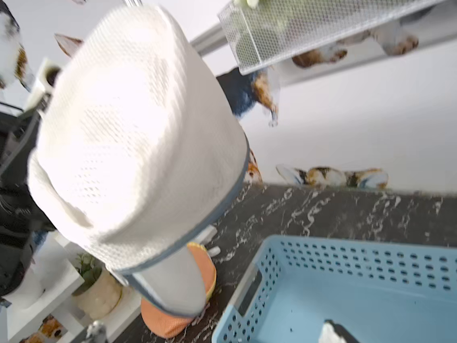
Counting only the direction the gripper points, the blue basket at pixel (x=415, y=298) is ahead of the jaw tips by 8.5 in.
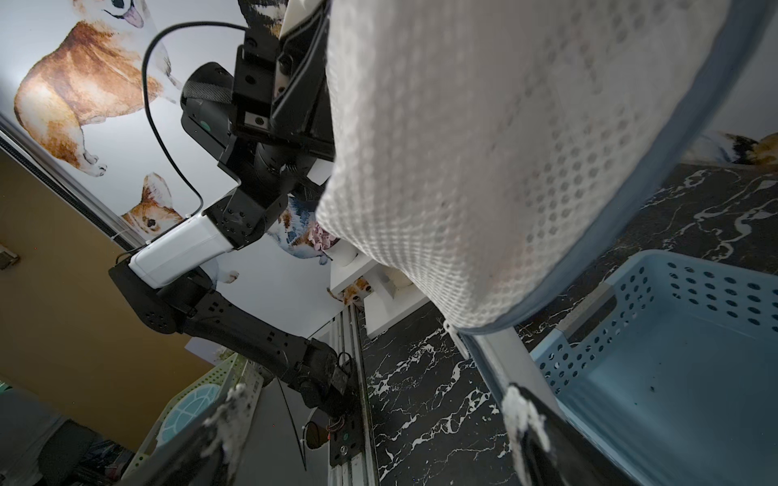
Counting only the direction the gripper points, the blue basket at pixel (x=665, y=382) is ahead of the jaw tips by 5.7 in.
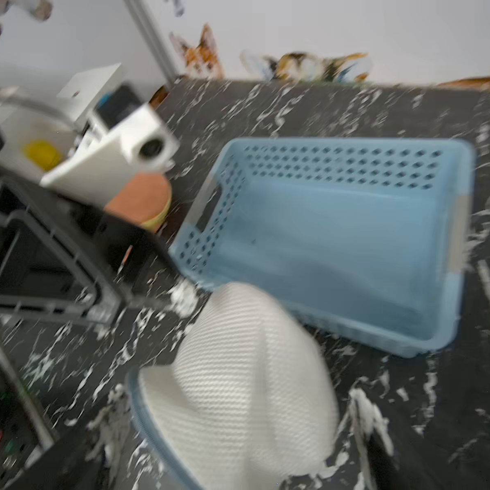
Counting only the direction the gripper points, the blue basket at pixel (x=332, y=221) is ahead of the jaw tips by 11.8 in.
